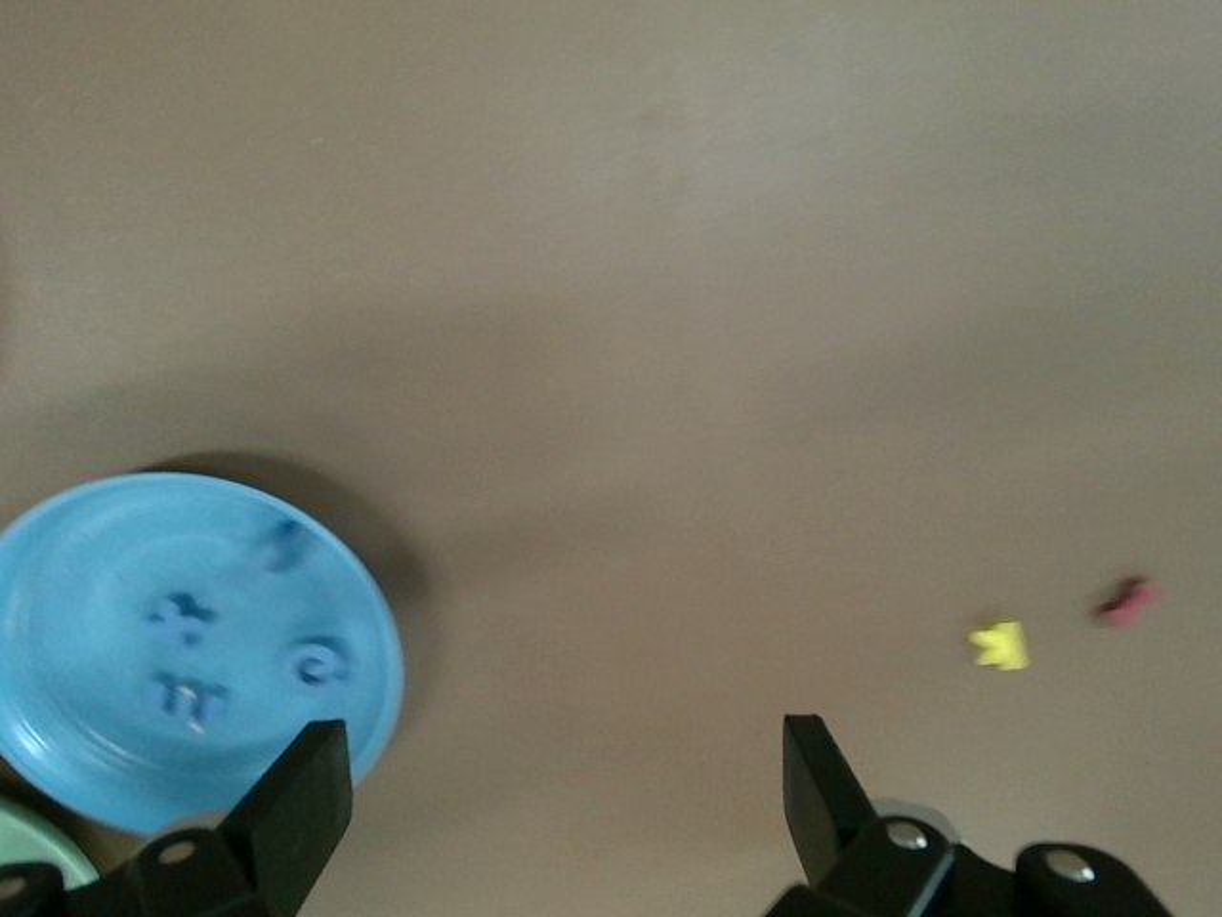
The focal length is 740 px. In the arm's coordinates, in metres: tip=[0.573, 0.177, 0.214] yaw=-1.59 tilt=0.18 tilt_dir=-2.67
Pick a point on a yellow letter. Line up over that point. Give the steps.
Yellow letter: at (997, 644)
Spot straight below the gripper: (552, 463)
Offset right in the picture: about 0.255 m
Offset up in the picture: about -0.118 m
Picture right, in the arm's axes = (cos(yaw), sin(yaw)) = (cos(-1.59), sin(-1.59)) = (-0.019, -1.000)
Picture up, in the arm's axes = (-sin(yaw), cos(yaw)) = (1.000, -0.019)
Move = offset right * picture right + offset up * picture up = 0.255 * (-0.019, -1.000) + (-0.118) * (1.000, -0.019) = (-0.123, -0.253) m
Goal = tip + move = (0.573, 0.177) + (-0.123, -0.253) = (0.450, -0.076) m
Distance to move = sqrt((-0.123)^2 + (-0.253)^2) = 0.281 m
Already lined up (within 0.02 m)? 0.281 >= 0.02, so no
